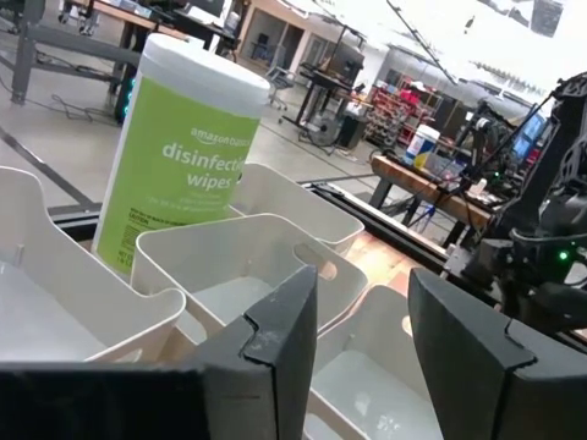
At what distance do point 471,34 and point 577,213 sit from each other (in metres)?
4.94

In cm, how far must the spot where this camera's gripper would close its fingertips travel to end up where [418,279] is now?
1.7

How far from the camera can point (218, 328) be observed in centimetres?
24.9

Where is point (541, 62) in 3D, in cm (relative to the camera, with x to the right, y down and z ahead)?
(279.4, -177.8, 421.0)

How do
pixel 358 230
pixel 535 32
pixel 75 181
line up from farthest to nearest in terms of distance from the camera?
pixel 535 32, pixel 75 181, pixel 358 230

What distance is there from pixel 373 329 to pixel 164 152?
25.8 cm

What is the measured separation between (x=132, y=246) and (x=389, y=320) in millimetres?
248

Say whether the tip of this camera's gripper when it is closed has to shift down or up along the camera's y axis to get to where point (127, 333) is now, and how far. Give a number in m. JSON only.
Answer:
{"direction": "down", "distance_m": 0.060}

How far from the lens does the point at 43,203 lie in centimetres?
31.9

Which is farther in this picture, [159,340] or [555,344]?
[159,340]

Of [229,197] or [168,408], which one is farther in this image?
[229,197]

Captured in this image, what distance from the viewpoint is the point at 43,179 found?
2204mm

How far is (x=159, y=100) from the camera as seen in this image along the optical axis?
309 millimetres

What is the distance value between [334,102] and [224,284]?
4879 millimetres

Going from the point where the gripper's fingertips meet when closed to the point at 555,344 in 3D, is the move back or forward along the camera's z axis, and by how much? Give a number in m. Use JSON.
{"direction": "back", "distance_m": 0.046}

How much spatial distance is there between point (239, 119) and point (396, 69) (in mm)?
5001

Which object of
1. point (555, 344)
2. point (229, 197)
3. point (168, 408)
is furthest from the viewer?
point (229, 197)

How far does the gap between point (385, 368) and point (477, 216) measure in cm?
151.3

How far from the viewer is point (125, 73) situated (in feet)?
11.68

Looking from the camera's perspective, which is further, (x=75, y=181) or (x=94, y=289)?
(x=75, y=181)

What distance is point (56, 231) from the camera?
1.026 feet

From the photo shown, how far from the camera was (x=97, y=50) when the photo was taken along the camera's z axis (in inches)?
125.72

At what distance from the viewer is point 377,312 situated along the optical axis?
393 mm

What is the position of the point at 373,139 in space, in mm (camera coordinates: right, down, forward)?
(1040, -1033, 5052)

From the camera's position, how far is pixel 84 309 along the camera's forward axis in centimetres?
30.9

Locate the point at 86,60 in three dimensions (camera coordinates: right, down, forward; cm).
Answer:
(-185.1, -143.4, 373.0)

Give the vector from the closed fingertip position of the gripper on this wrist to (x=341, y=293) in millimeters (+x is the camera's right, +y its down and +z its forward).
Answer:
(31, 57, 303)
